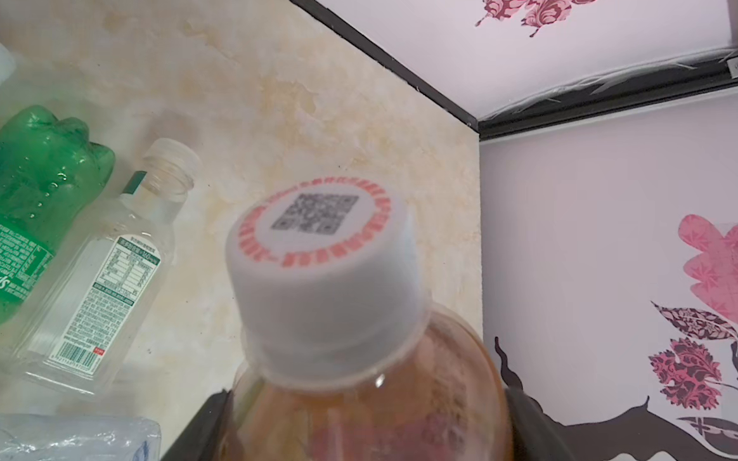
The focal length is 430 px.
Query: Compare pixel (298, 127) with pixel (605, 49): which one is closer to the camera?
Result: Pixel (298, 127).
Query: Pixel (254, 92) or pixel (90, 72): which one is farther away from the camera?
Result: Pixel (254, 92).
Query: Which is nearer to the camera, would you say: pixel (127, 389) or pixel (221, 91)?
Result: Pixel (127, 389).
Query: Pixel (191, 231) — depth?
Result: About 0.361 m.
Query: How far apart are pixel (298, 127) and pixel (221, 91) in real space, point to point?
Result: About 0.095 m.
